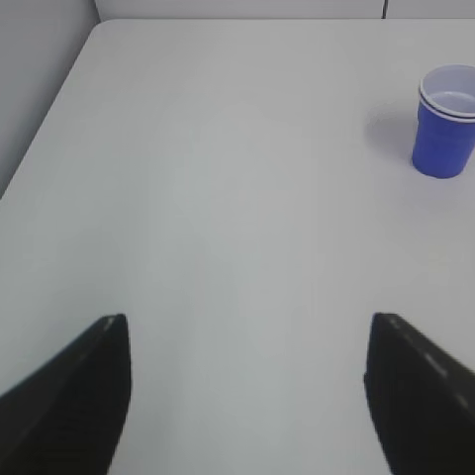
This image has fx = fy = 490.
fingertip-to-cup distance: 0.42 m
